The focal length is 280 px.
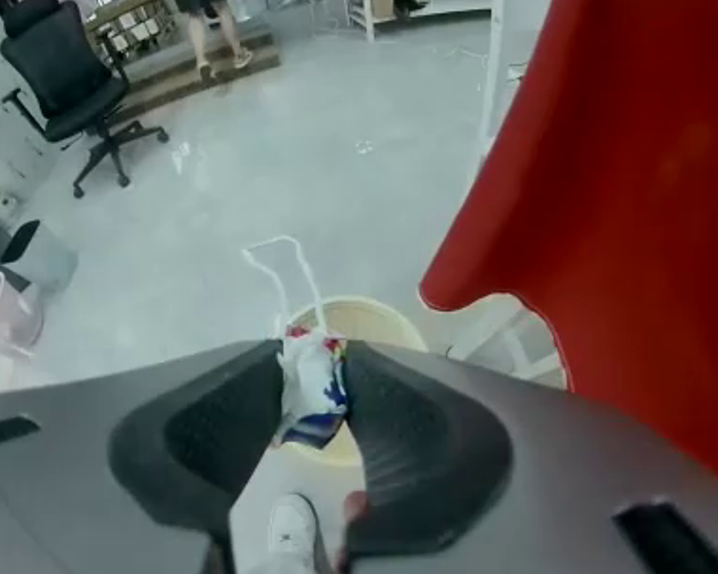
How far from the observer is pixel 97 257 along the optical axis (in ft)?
3.10

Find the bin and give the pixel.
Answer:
[376, 323]

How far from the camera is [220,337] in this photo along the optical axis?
0.81m

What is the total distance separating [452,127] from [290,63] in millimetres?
1358

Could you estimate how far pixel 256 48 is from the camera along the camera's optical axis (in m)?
1.59

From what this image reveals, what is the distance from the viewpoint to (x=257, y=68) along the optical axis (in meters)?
1.55

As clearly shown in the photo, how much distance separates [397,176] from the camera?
1.02 m

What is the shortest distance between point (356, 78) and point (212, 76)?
1077 millimetres

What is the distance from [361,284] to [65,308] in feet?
3.94

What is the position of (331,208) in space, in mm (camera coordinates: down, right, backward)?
(-276, -95, -980)

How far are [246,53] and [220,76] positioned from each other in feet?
0.89

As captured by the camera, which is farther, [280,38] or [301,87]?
[280,38]

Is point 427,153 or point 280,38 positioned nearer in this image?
point 427,153

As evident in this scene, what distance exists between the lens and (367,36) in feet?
5.52

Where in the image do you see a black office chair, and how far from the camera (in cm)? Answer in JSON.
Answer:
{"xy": [68, 85], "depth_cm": 79.8}

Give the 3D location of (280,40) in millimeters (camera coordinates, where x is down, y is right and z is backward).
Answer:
(-2162, -661, -1834)

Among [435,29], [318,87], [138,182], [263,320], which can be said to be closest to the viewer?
[263,320]

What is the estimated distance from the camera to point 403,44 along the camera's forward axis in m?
1.57

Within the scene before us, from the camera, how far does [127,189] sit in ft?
3.65
